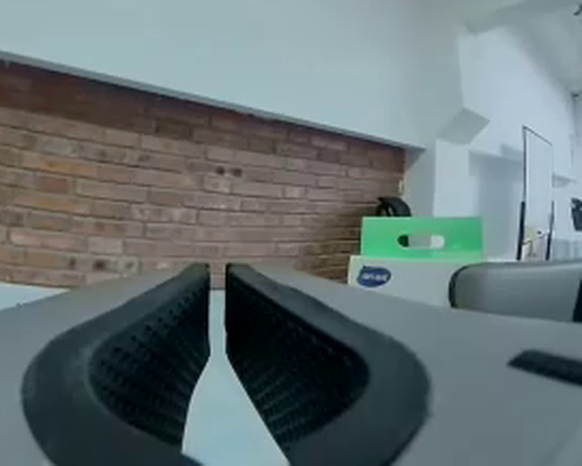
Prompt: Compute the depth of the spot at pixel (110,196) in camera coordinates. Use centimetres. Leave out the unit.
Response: 92.6

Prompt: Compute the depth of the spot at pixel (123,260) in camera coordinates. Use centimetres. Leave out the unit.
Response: 99.9

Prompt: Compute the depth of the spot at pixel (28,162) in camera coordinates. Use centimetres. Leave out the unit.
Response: 74.3

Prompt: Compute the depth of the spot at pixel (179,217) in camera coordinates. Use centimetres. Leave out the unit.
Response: 109.2

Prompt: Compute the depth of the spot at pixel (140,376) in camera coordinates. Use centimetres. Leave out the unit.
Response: 8.5

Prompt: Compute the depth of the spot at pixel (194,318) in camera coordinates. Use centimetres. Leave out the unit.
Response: 10.9

